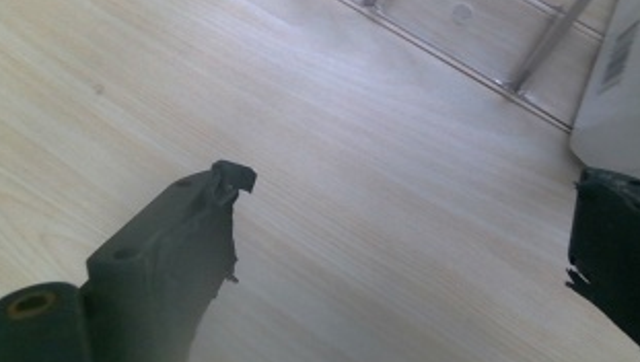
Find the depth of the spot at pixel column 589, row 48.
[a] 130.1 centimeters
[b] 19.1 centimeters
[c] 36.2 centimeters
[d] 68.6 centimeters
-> [b] 19.1 centimeters
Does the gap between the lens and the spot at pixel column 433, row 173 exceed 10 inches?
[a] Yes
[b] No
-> [b] No
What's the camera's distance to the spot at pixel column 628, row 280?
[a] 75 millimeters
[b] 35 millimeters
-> [a] 75 millimeters
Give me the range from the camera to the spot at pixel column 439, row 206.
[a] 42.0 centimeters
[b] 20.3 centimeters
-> [b] 20.3 centimeters
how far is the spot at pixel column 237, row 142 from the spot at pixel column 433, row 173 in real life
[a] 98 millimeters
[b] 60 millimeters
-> [a] 98 millimeters
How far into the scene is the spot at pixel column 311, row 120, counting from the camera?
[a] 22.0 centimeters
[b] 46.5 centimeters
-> [a] 22.0 centimeters
